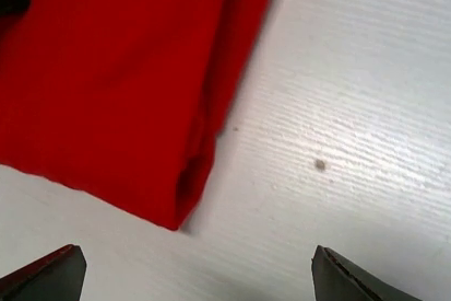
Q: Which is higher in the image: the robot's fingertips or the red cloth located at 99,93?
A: the red cloth located at 99,93
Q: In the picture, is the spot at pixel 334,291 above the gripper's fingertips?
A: no
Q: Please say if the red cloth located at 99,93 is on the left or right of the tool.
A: left
